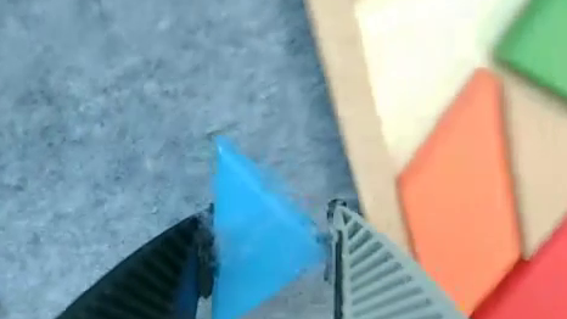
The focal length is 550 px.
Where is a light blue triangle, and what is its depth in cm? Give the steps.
Pixel: (242, 196)
Opposite edges: (211, 231), (316, 228)
Apparent span = √((316 − 211)² + (231 − 228)²) = 105 px
Actual span ≈ 2.4 cm
Distance = focal length × actual span / apparent span = 550 × 2.4 / 105 = 12.6 cm
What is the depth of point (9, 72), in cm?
13.4
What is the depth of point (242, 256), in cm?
12.5
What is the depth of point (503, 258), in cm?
13.6
